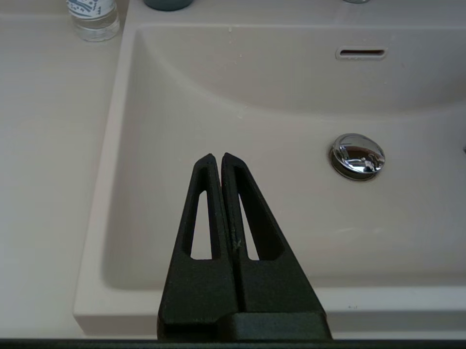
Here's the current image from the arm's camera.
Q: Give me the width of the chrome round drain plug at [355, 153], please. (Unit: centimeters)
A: 7.0 cm
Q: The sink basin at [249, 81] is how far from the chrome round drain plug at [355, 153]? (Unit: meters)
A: 0.178 m
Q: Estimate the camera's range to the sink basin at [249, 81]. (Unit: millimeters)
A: 450 mm
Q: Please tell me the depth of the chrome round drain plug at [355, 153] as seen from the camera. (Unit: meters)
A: 0.434 m
